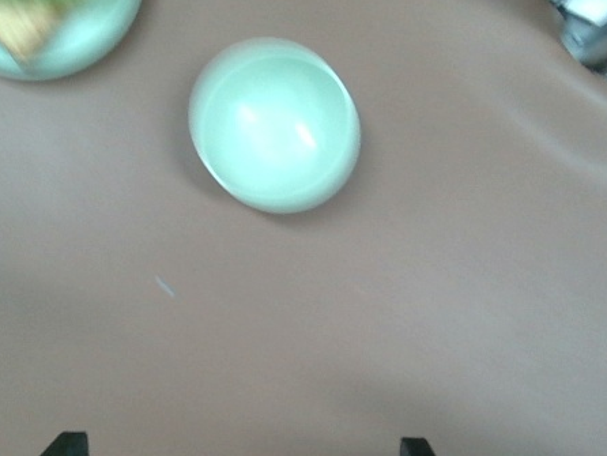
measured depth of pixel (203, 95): 45.4 centimeters
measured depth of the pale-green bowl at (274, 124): 48.8 centimeters
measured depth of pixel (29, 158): 47.3 centimeters
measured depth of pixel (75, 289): 46.8 centimeters
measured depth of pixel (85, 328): 46.6 centimeters
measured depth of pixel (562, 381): 51.5 centimeters
